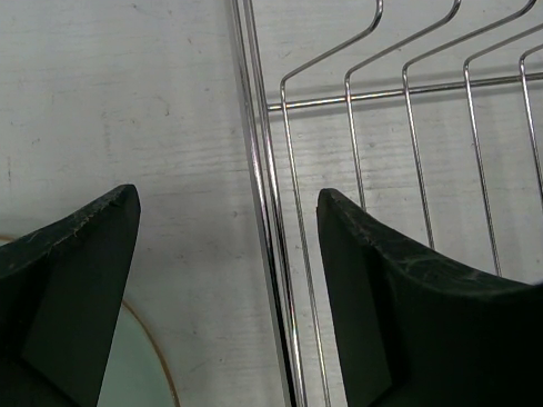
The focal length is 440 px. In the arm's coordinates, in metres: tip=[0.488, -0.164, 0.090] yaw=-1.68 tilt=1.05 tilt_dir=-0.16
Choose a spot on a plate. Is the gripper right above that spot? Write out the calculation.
Plate: pixel (137, 377)
Where the gripper would land: (218, 204)
Error right in the picture ~ -0.037 m
Error up in the picture ~ -0.078 m
Picture right, in the arm's axes = (cos(yaw), sin(yaw)) = (cos(-1.68), sin(-1.68)) = (-0.109, -0.994)
Picture up, in the arm's axes = (-sin(yaw), cos(yaw)) = (0.994, -0.109)
Move = error right * picture right + error up * picture up = -0.037 * (-0.109, -0.994) + (-0.078) * (0.994, -0.109) = (-0.073, 0.045) m
Target = tip + move = (0.488, -0.164) + (-0.073, 0.045) = (0.415, -0.119) m
Length of the move = sqrt((-0.073)**2 + 0.045**2) = 0.086 m
Lined up (within 0.02 m)? 0.086 >= 0.02, so no
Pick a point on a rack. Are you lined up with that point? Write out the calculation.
Rack: pixel (419, 20)
Where the gripper would land: (218, 204)
Error right in the picture ~ 0.111 m
Error up in the picture ~ 0.103 m
Picture right, in the arm's axes = (cos(yaw), sin(yaw)) = (cos(-1.68), sin(-1.68)) = (-0.109, -0.994)
Picture up, in the arm's axes = (-sin(yaw), cos(yaw)) = (0.994, -0.109)
Move = error right * picture right + error up * picture up = 0.111 * (-0.109, -0.994) + 0.103 * (0.994, -0.109) = (0.090, -0.122) m
Target = tip + move = (0.488, -0.164) + (0.090, -0.122) = (0.578, -0.286) m
Length of the move = sqrt(0.090**2 + (-0.122)**2) = 0.152 m
Lined up (within 0.02 m)? 0.152 >= 0.02, so no
